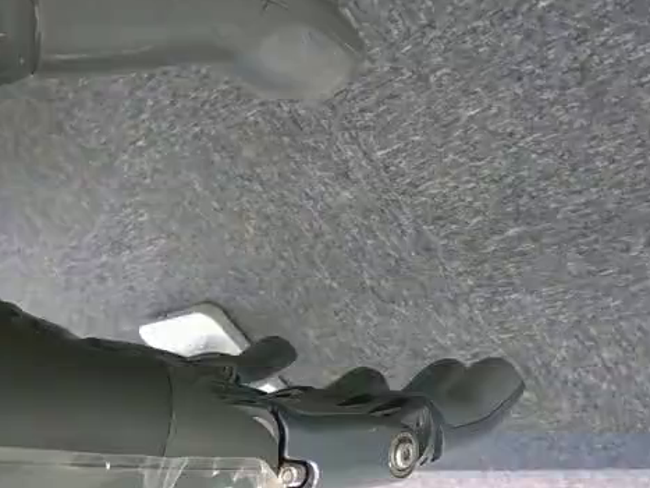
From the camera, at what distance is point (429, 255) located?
88.7 centimetres

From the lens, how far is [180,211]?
1074 mm

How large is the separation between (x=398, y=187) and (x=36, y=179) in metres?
0.763

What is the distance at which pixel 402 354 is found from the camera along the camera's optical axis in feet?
3.479

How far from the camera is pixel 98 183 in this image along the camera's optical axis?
1125 millimetres

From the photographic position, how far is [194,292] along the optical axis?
122.0cm

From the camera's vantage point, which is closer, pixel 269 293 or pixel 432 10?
pixel 432 10

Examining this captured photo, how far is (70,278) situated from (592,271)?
44.17 inches

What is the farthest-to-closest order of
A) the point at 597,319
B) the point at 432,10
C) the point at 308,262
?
1. the point at 308,262
2. the point at 597,319
3. the point at 432,10

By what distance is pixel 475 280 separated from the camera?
88.0 cm

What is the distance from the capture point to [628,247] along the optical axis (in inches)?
28.81

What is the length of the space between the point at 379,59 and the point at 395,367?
22.95 inches

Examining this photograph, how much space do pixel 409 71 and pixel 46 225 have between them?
917mm

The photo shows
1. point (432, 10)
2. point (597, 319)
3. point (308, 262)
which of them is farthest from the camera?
point (308, 262)

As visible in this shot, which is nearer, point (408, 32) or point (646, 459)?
point (408, 32)

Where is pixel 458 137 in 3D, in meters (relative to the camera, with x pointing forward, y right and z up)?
(0.741, 0.167, 0.133)

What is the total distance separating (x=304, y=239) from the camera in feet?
3.225

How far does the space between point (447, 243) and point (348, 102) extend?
24.6 cm

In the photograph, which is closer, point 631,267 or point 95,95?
point 631,267

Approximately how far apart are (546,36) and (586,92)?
7.6 cm

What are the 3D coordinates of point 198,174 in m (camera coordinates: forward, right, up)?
(0.995, -0.205, 0.113)

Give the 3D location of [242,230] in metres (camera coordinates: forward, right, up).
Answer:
(1.036, -0.138, 0.023)

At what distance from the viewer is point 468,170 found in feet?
2.513
